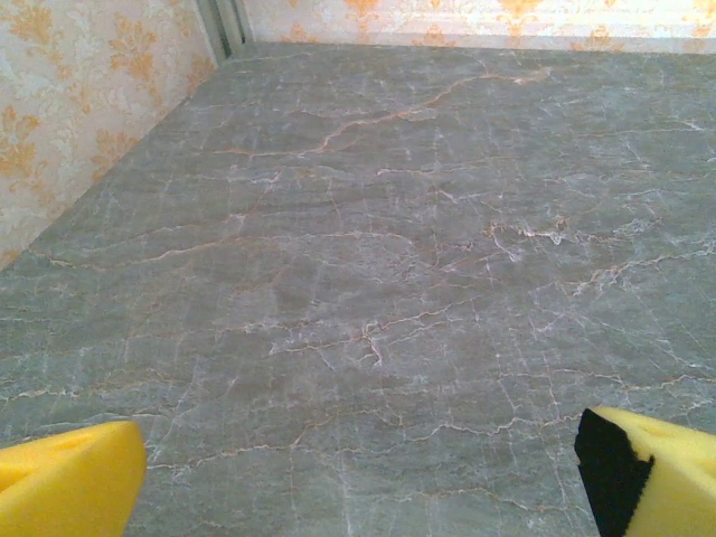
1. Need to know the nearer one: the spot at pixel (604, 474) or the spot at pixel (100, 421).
The spot at pixel (604, 474)
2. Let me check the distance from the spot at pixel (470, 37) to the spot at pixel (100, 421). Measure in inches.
16.0 inches
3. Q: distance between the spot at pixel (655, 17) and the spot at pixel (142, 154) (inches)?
16.3 inches
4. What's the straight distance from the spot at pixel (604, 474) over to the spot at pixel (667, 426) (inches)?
0.6 inches
